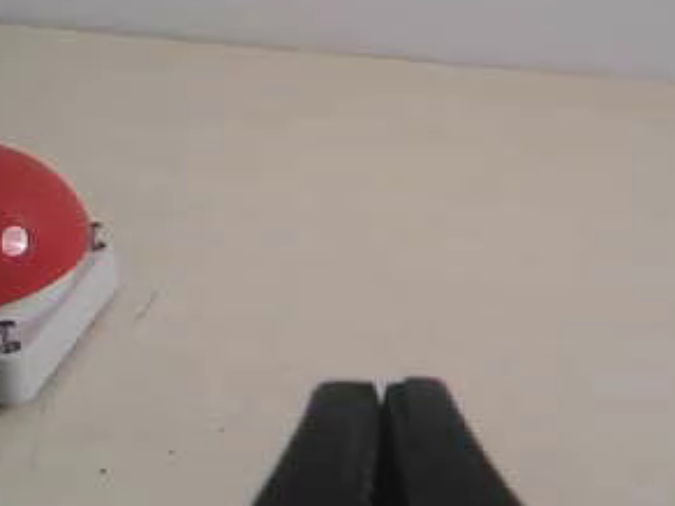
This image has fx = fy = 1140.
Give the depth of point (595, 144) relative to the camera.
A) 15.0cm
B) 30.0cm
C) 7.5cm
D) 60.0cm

D) 60.0cm

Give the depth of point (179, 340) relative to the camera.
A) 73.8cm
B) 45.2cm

B) 45.2cm

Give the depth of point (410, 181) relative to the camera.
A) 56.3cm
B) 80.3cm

A) 56.3cm

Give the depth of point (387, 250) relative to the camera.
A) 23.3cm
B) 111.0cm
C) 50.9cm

C) 50.9cm

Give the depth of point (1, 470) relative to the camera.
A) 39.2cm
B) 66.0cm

A) 39.2cm

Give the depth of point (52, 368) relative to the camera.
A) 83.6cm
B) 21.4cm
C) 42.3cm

C) 42.3cm

